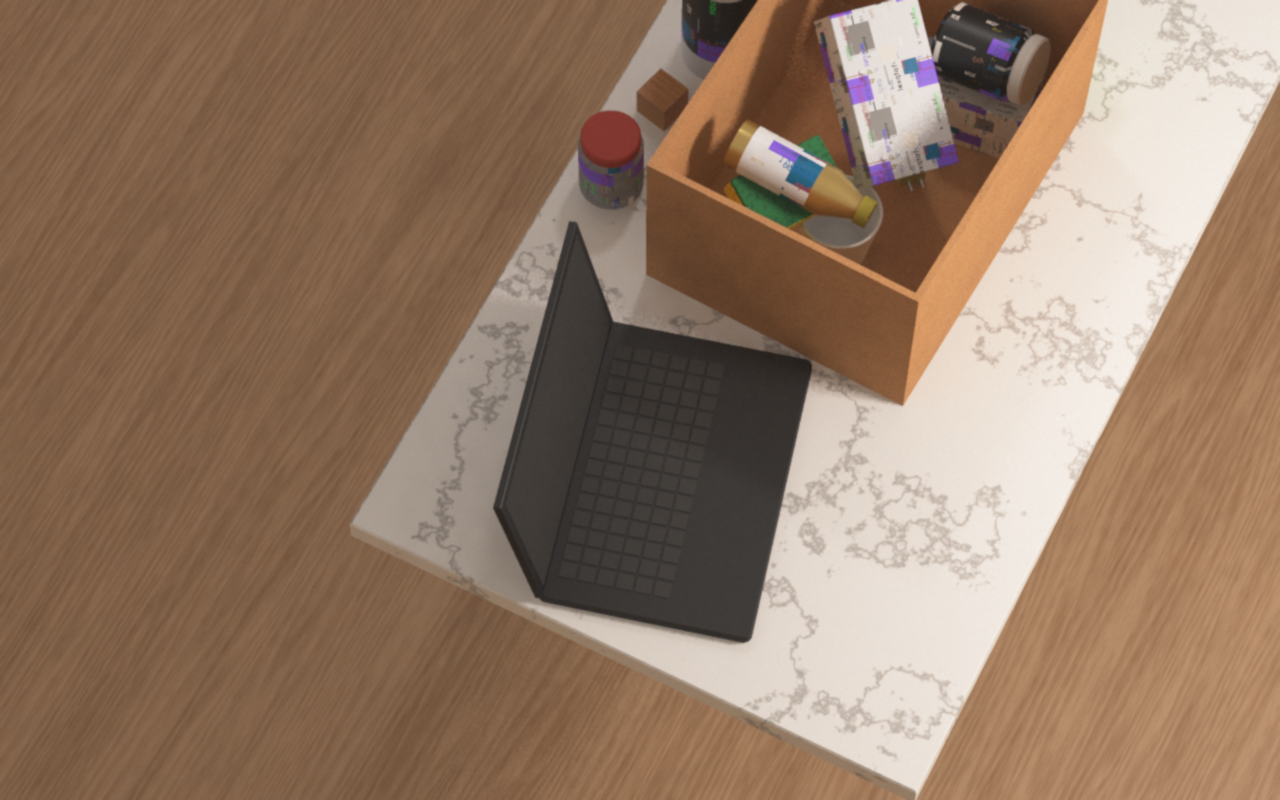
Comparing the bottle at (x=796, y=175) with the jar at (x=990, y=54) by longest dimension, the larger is the bottle.
